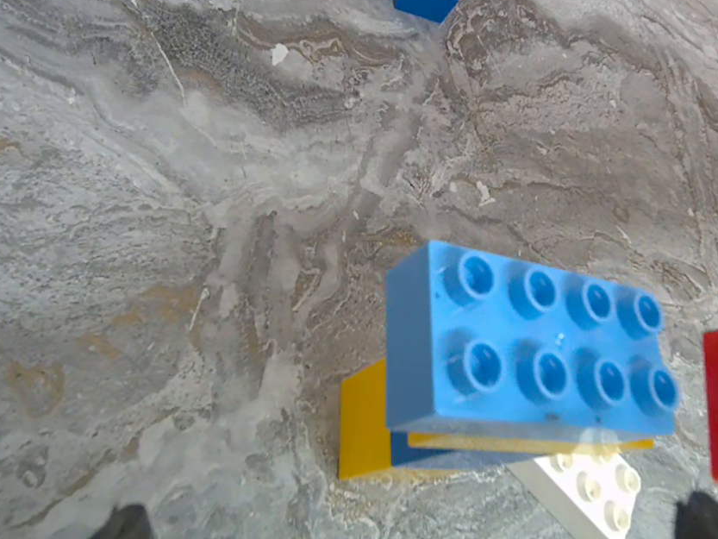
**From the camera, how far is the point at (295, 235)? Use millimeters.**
231 millimeters

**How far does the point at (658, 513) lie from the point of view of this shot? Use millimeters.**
265 millimeters

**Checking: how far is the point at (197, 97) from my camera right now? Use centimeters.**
23.3 centimeters

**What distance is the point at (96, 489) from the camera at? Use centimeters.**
18.0 centimeters

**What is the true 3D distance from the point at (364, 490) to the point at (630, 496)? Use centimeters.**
11.0 centimeters

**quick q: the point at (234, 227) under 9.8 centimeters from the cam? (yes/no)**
no

